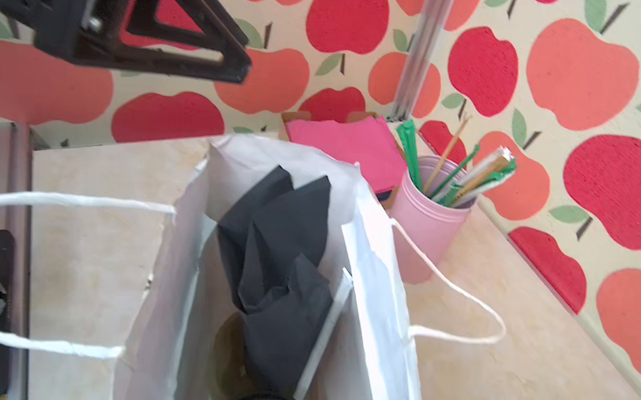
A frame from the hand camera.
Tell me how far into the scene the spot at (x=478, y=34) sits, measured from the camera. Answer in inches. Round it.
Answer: 27 inches
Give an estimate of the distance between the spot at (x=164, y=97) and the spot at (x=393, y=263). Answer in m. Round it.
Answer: 0.60 metres
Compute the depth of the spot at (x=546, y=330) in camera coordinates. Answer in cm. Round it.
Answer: 50 centimetres
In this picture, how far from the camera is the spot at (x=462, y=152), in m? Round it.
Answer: 0.76 metres
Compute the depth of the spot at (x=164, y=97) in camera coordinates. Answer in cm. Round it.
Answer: 69 centimetres
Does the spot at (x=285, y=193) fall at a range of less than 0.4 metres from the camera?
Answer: yes
